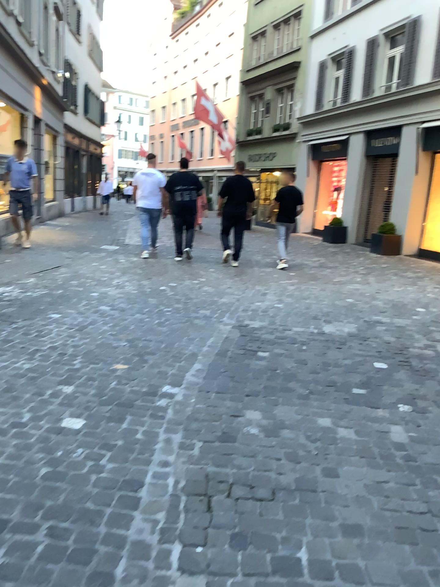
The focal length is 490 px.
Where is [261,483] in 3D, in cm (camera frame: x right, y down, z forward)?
(18, 86, 214)

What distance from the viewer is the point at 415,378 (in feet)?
11.6

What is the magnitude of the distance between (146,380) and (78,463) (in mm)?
1053

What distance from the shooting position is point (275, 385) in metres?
3.28

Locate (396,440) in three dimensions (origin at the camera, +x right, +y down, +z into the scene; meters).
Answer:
(0.94, 0.81, 2.59)

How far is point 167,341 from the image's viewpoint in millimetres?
4082

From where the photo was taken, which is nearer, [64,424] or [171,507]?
[171,507]

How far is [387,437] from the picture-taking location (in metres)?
2.62

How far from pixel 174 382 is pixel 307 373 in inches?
38.5

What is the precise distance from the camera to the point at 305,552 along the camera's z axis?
1722 millimetres

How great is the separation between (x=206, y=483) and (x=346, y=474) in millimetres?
649

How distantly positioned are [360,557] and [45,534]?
1.11 m

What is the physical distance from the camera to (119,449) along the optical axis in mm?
2348

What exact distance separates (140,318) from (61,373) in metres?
1.54

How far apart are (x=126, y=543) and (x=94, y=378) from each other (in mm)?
1545

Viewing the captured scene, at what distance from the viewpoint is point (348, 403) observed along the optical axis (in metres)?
3.04

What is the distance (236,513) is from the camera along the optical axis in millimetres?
1929

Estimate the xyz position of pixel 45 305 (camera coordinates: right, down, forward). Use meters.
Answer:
(-1.70, 0.18, 4.79)

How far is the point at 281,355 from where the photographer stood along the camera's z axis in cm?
389
